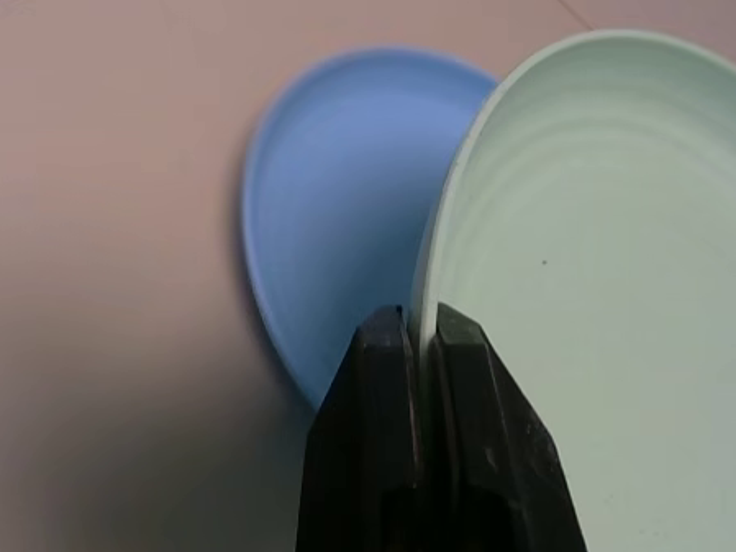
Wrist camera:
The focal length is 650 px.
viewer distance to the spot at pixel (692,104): 186 millimeters
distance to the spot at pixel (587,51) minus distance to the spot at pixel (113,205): -42 millimeters
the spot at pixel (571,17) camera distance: 408 millimeters
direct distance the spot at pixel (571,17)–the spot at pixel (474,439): 392 millimeters
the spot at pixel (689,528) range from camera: 158 millimeters
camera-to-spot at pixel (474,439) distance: 84 millimeters
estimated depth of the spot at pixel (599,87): 173 millimeters
